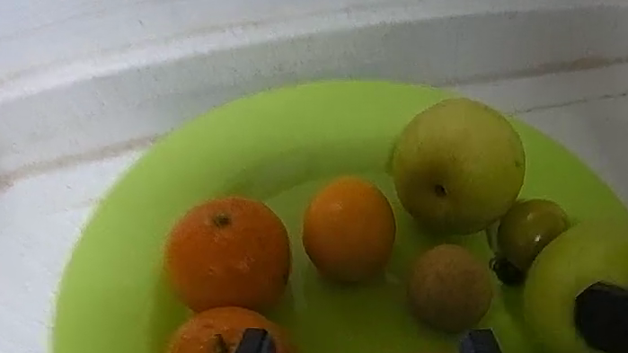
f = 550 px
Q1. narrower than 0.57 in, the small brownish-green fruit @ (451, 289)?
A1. No

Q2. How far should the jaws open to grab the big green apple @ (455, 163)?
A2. Maybe 1.9 in.

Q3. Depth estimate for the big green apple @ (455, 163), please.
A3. About 7.3 in.

